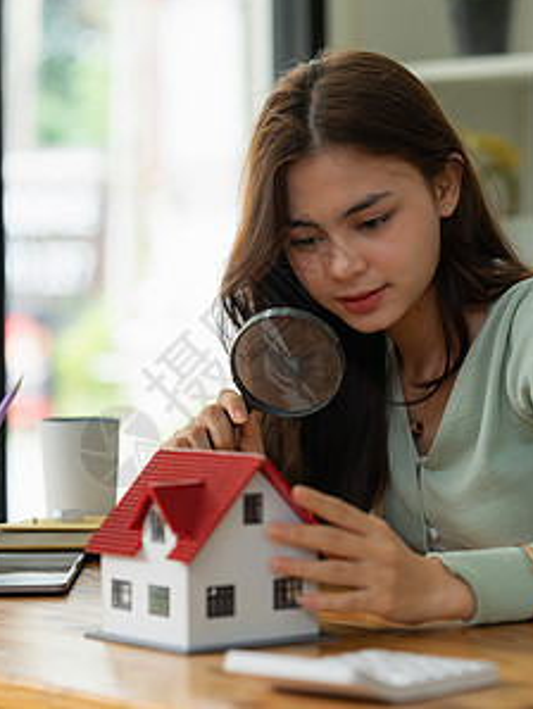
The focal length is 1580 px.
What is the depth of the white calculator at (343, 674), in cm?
113.0
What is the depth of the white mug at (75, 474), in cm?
192.8
